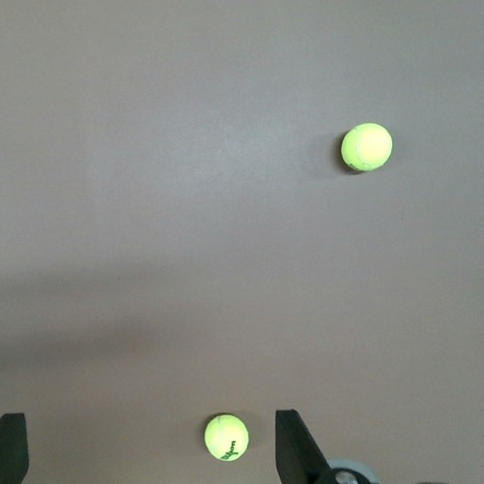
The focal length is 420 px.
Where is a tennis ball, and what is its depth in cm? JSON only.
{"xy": [226, 438], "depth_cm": 63.7}
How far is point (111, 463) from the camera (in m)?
0.705
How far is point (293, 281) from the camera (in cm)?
65.7
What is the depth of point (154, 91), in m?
0.612
